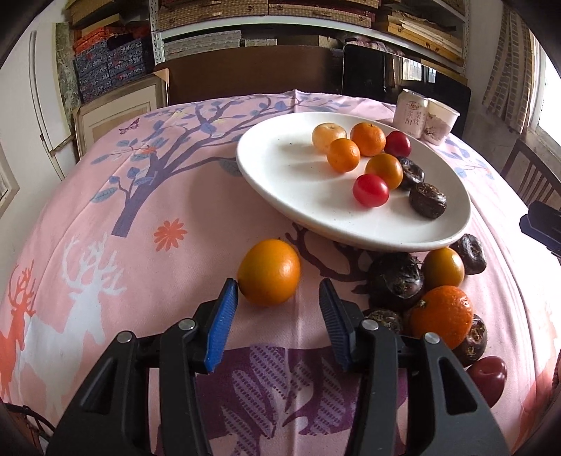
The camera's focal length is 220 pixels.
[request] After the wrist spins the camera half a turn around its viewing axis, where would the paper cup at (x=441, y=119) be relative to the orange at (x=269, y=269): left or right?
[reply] left
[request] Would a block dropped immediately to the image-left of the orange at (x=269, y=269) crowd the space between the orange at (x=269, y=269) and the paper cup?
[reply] no
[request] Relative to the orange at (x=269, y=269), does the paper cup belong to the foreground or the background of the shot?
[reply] the background
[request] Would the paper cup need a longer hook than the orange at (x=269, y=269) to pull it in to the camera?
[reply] yes
